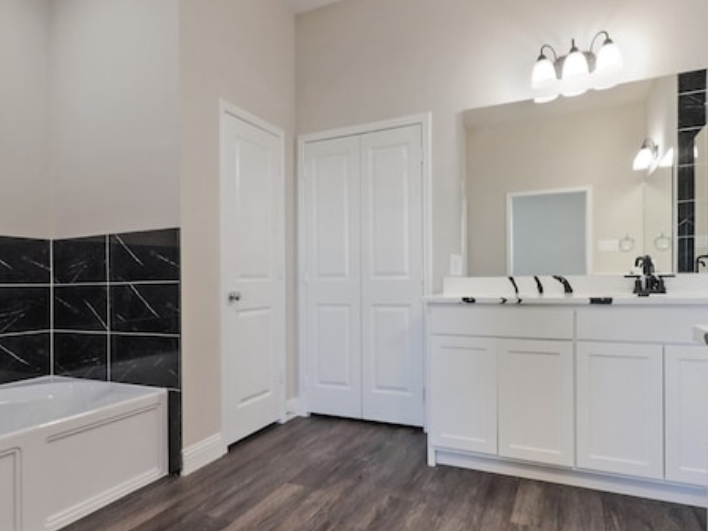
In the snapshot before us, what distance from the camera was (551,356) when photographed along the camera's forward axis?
221 centimetres

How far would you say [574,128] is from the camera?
2.67 metres

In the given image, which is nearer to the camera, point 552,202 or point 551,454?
point 551,454

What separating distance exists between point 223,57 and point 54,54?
1072 millimetres

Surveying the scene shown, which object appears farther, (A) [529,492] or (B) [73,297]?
(B) [73,297]

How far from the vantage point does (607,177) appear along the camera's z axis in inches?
101

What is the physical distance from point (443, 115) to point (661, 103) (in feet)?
3.70

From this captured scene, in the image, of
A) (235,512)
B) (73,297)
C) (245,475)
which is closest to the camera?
(235,512)

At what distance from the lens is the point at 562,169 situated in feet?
8.79

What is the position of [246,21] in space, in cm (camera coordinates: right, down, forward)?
(-67, -151, 295)

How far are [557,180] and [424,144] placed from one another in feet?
2.67

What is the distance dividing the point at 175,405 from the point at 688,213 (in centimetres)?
272

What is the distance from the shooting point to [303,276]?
3326 millimetres

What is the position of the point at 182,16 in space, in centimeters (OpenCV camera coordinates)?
(-89, -128, 243)

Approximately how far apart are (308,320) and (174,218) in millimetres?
1274

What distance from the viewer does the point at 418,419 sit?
9.84 feet

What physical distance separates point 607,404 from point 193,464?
1.99m

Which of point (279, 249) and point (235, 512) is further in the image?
point (279, 249)

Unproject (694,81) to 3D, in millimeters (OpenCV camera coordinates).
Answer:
(1690, -915, 2465)

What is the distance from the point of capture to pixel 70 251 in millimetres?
2753

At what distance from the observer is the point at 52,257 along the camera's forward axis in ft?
9.23

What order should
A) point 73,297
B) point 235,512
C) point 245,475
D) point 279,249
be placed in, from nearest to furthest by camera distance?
point 235,512
point 245,475
point 73,297
point 279,249

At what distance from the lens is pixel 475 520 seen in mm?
1877
